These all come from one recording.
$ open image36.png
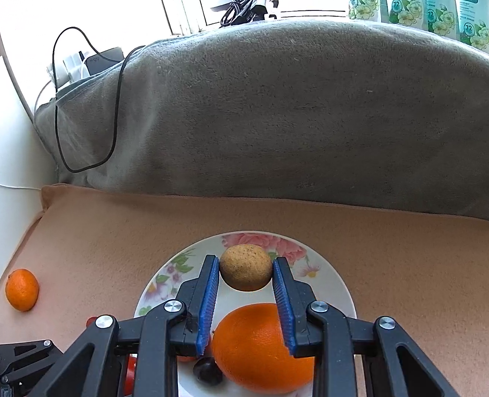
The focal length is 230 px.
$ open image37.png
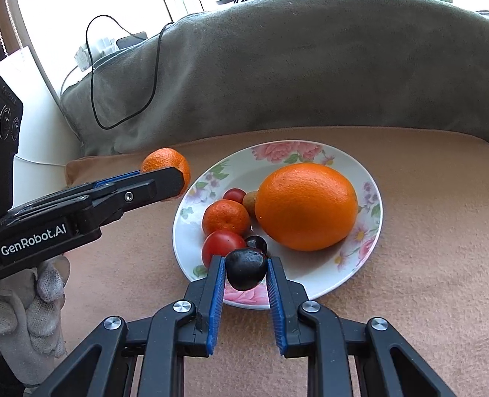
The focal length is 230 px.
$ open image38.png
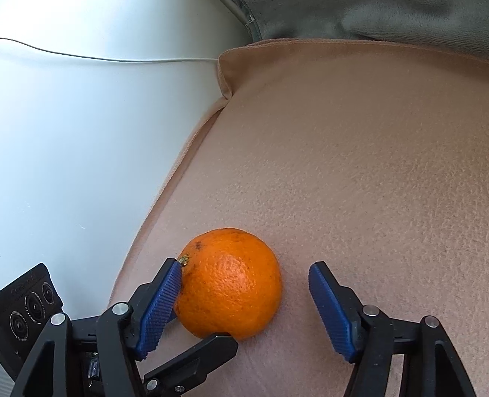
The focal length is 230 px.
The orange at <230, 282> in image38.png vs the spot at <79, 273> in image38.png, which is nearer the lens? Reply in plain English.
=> Of the orange at <230, 282> in image38.png and the spot at <79, 273> in image38.png, the lower depth value goes to the orange at <230, 282> in image38.png.
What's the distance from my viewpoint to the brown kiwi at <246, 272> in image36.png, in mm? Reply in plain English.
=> Relative to the camera, the brown kiwi at <246, 272> in image36.png sits at a depth of 111 mm.
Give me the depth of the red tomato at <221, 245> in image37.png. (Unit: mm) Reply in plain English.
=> By my estimate, the red tomato at <221, 245> in image37.png is 155 mm from the camera.
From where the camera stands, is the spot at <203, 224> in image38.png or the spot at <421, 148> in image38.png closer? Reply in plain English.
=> For the spot at <203, 224> in image38.png versus the spot at <421, 148> in image38.png, closer to the camera is the spot at <421, 148> in image38.png.
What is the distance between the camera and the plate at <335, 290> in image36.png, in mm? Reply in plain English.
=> The distance from the camera to the plate at <335, 290> in image36.png is 155 mm.
